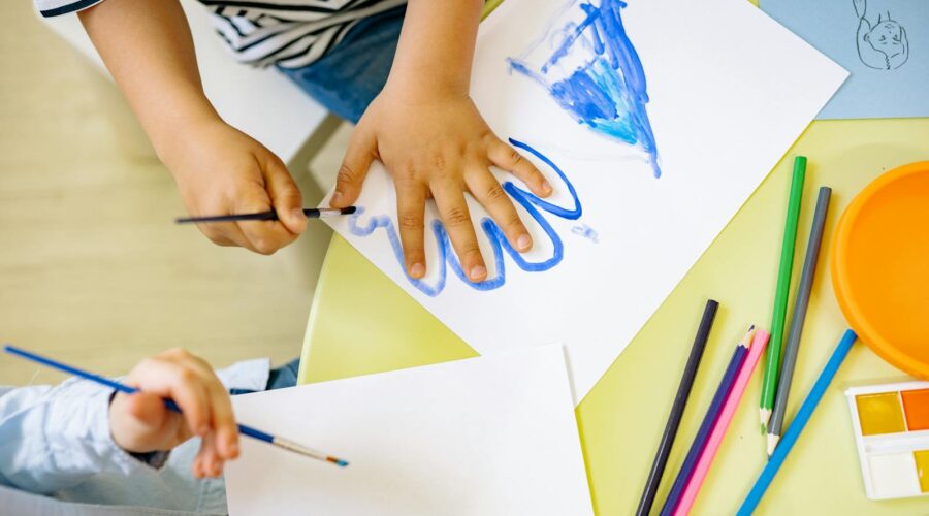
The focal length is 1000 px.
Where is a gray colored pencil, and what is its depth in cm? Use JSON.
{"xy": [797, 319], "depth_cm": 61.7}
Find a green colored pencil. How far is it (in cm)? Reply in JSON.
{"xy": [781, 292], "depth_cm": 62.0}
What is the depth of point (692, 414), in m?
0.62
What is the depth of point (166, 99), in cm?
70.0
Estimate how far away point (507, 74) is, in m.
0.69
